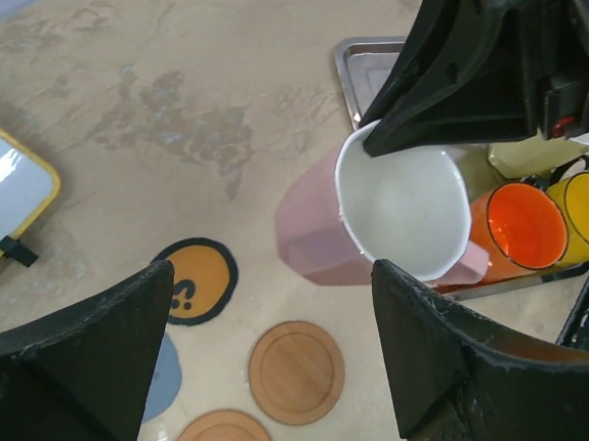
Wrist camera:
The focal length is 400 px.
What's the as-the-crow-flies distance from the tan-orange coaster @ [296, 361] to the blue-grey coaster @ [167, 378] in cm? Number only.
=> 11.6
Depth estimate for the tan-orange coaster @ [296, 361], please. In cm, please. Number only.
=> 37.1
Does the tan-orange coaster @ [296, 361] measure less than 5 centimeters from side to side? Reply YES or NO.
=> NO
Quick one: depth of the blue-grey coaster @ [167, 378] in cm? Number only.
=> 35.0
